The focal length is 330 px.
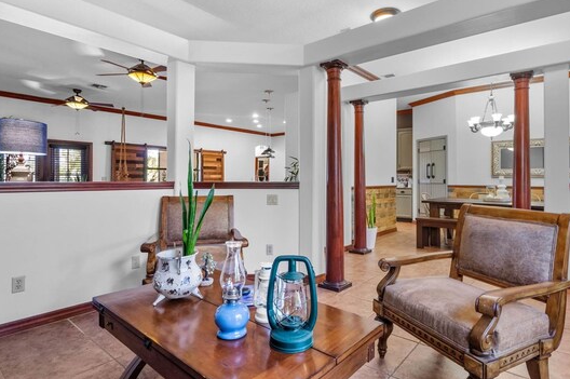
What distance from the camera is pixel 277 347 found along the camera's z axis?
1.21 metres

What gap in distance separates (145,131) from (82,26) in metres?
5.44

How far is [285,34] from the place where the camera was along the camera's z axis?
3.71 meters

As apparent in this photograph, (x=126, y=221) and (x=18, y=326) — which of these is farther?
(x=126, y=221)

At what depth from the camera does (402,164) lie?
8.51 metres

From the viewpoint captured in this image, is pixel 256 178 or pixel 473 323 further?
pixel 256 178

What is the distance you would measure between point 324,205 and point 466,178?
4909mm

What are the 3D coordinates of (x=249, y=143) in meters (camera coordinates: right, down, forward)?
(-1.10, -1.51, 10.68)

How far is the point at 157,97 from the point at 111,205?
4059 mm

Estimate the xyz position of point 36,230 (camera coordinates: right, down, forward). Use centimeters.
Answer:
(-189, 31, 267)

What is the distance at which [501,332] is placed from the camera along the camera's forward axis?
1.37 meters

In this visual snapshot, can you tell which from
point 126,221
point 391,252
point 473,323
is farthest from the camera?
point 391,252

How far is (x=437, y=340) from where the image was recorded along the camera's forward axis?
156cm

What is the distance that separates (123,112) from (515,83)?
687 cm

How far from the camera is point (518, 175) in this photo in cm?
366

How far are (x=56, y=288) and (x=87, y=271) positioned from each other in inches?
9.2

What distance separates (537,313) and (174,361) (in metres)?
1.64

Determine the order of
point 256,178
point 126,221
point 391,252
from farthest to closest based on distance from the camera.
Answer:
point 256,178 → point 391,252 → point 126,221

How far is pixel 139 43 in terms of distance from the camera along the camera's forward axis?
3.10 meters

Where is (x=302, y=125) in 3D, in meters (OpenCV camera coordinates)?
(0.20, -0.68, 3.45)

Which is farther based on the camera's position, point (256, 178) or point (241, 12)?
point (256, 178)

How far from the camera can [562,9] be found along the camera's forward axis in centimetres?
208

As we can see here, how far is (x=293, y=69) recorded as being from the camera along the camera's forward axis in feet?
11.4
